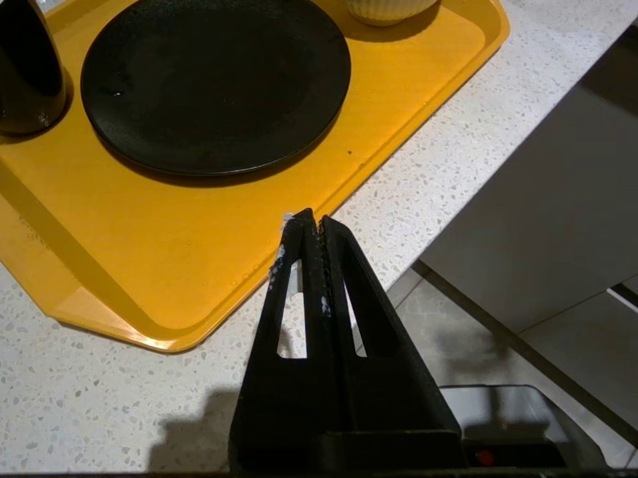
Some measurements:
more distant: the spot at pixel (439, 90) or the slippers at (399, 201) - Can't see any slippers.
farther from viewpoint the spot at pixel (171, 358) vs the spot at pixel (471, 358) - The spot at pixel (471, 358).
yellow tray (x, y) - (169, 265)
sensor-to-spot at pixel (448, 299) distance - 121.9 centimeters.
